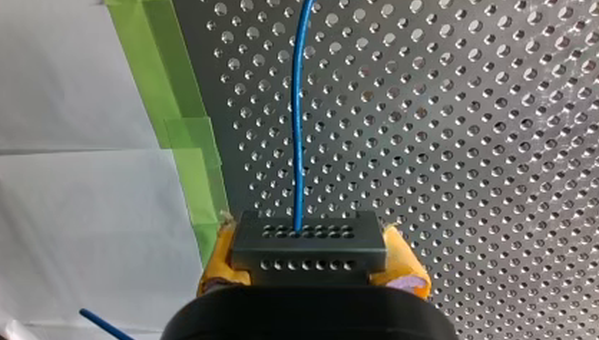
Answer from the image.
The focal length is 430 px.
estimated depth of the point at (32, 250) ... 0.478 meters.
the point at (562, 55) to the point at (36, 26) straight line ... 0.399 meters.
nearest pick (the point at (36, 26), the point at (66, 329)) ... The point at (36, 26).
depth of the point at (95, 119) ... 0.378 meters.
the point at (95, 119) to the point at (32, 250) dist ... 0.204 meters.
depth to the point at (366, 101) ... 0.346 meters.
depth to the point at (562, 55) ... 0.315 meters.
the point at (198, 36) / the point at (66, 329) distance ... 0.435 meters.
